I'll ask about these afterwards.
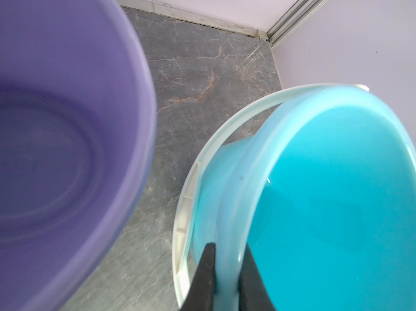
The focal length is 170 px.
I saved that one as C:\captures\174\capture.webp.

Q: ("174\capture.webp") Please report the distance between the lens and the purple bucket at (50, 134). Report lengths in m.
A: ~0.23m
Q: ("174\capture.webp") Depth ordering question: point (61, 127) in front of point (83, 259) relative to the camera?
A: no
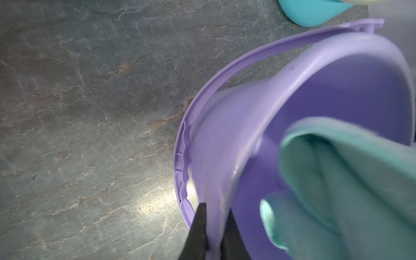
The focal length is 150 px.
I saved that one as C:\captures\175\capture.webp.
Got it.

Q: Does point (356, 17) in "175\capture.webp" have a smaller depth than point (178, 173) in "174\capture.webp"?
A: no
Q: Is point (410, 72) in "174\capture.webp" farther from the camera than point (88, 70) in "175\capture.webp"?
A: yes
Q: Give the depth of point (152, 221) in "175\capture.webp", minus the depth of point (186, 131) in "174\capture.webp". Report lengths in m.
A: -0.05m
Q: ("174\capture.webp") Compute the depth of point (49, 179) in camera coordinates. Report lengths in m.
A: ~0.22m
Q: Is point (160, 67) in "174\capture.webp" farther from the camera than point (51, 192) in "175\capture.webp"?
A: yes
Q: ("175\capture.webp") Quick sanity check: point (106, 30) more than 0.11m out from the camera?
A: yes
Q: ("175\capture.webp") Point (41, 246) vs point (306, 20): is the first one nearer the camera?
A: yes
